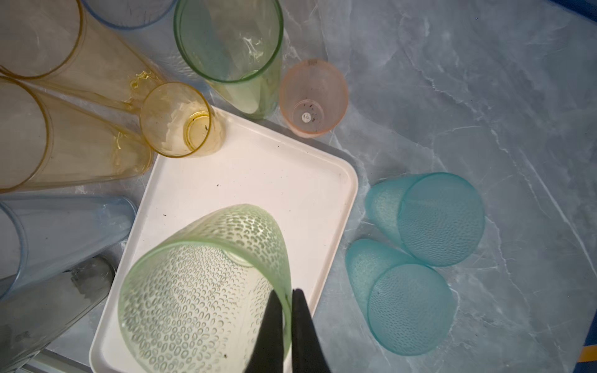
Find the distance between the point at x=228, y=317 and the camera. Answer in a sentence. The point at x=228, y=317 sits 12.6 cm from the camera.
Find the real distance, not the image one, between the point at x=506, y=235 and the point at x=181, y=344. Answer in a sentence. Going straight from the point at x=506, y=235 to the point at x=181, y=344 covers 41.8 cm.
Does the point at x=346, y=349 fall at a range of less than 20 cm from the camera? nope
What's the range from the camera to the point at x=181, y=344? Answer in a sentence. From the look of it, the point at x=181, y=344 is 10.4 cm from the camera.
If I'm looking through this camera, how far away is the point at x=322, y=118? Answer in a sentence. The point at x=322, y=118 lies at roughly 29.7 cm from the camera.
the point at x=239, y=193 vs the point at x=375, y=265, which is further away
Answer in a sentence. Depth comparison of the point at x=239, y=193 and the point at x=375, y=265: the farther is the point at x=239, y=193.
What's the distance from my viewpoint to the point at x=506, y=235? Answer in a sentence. The range from the camera to the point at x=506, y=235 is 30.4 cm.
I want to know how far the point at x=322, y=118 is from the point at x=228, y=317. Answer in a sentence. The real-world distance between the point at x=322, y=118 and the point at x=228, y=317 is approximately 24.7 cm.
